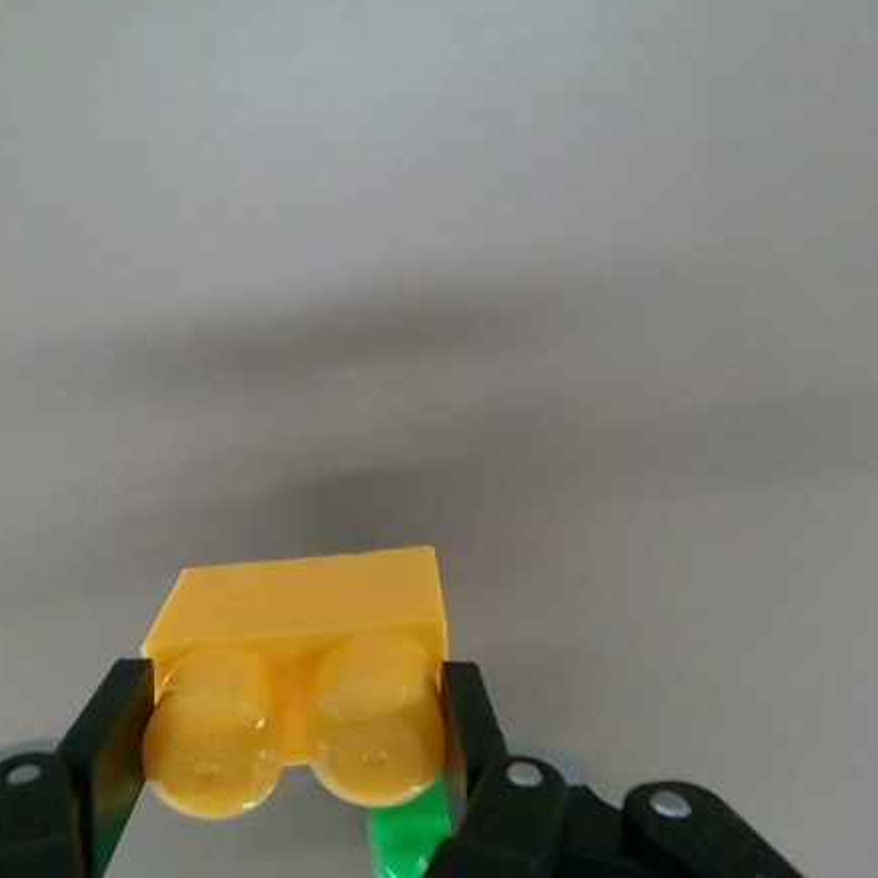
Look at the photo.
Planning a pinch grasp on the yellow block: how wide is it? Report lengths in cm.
About 5.2 cm.
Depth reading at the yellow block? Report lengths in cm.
About 15.0 cm.
